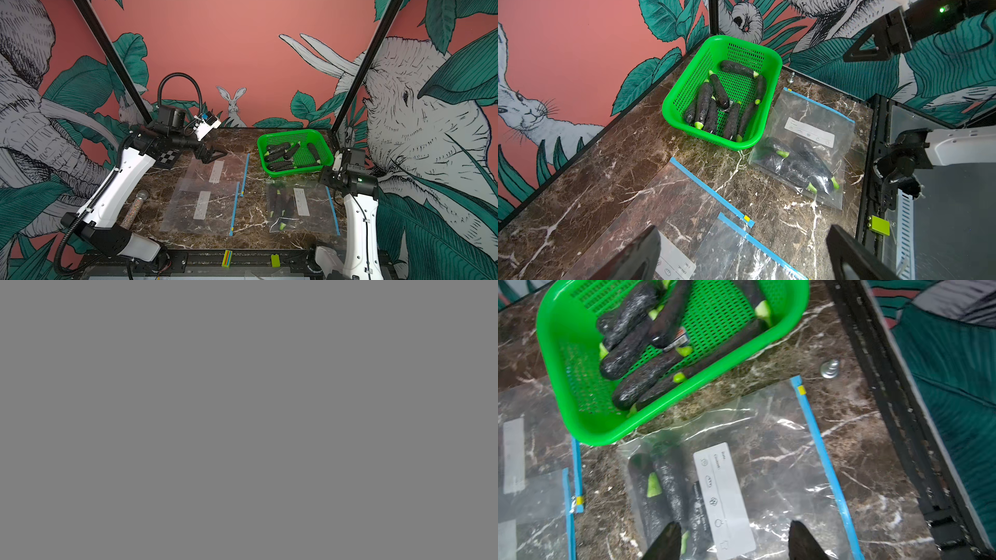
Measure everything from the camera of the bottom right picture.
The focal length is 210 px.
the zipper @ <830, 475> depth (centimetres) = 30.4
side shift to align with the zipper @ <830, 475> (centimetres; use signs: + is left) = -14.2
the filled bag @ <784, 448> depth along approach from the jaw tips (centimetres) = 20.5
the filled bag @ <784, 448> left or right of hand = right
